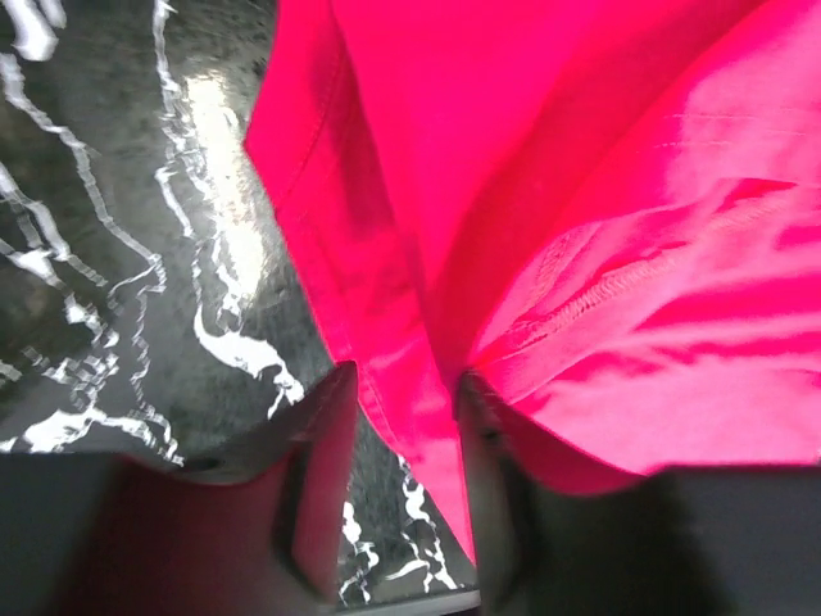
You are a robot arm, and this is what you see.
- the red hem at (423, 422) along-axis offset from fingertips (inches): 0.6
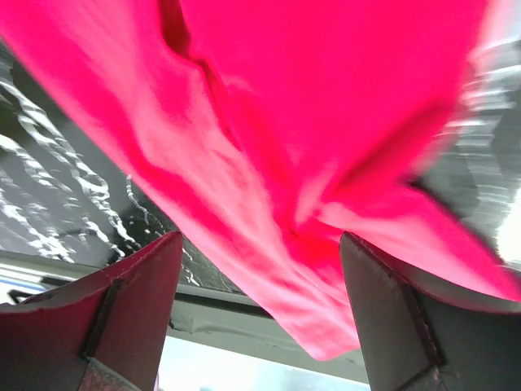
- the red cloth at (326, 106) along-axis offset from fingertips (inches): 1.9
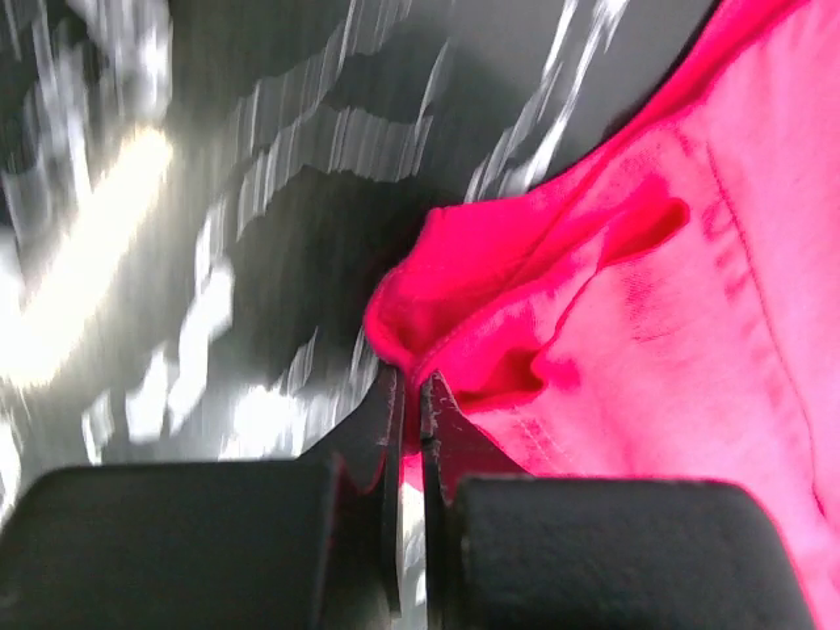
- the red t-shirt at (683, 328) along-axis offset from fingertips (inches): 1.3
